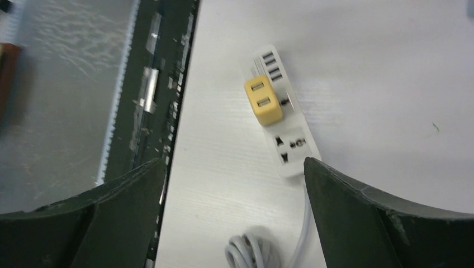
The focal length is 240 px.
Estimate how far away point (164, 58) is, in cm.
38.3
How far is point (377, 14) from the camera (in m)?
0.28
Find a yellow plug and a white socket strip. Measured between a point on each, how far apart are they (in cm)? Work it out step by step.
Yellow plug: at (259, 89), depth ≈ 23.8 cm
White socket strip: at (288, 136), depth ≈ 26.5 cm
Difference across the image ≈ 5.9 cm
Depth difference = 26.5 − 23.8 = 2.7 cm
Straight-line distance = √(difference across the image² + depth difference²) = √(5.9² + 2.7²) = 6.5 cm
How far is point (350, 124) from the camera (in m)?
0.27
